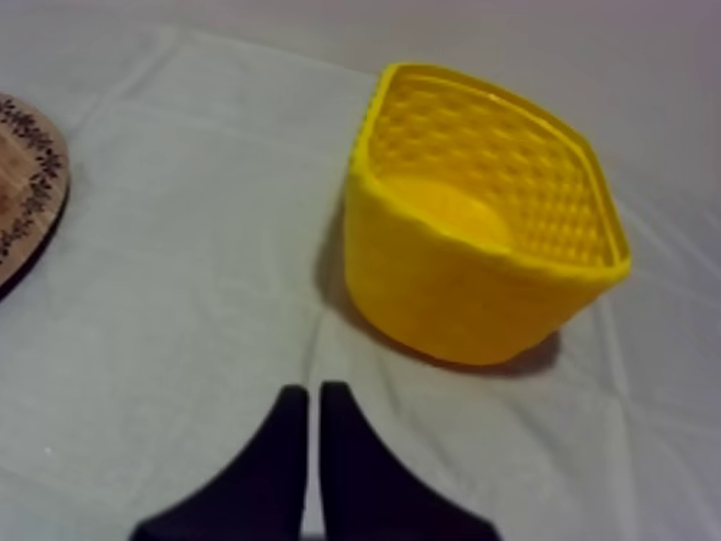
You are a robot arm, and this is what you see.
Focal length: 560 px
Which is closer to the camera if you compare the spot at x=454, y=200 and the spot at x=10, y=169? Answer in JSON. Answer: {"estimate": "spot at x=10, y=169"}
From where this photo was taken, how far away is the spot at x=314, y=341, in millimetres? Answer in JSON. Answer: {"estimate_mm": 337}
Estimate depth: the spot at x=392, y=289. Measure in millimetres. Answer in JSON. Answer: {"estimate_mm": 314}
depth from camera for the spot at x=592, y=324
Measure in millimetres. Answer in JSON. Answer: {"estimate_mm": 421}
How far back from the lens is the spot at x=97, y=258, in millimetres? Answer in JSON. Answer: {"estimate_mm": 334}
